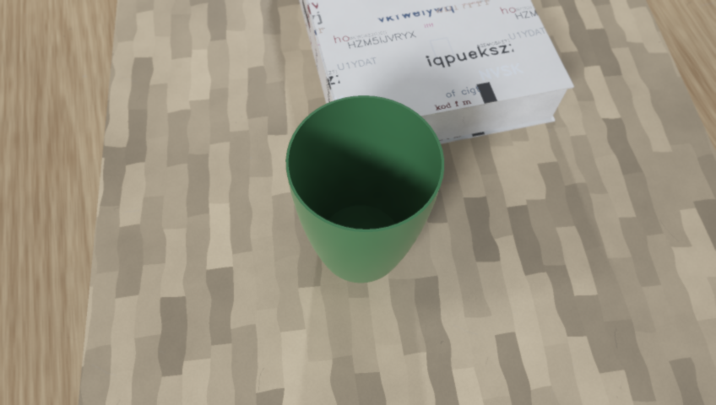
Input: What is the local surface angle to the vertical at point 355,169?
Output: 8 deg.
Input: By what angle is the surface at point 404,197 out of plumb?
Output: 9 deg.
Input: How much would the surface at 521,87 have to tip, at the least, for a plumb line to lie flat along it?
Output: 90 deg.
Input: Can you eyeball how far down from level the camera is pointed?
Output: 63 deg.
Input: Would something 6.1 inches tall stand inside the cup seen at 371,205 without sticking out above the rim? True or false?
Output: False.
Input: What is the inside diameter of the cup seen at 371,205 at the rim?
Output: 2.4 inches.
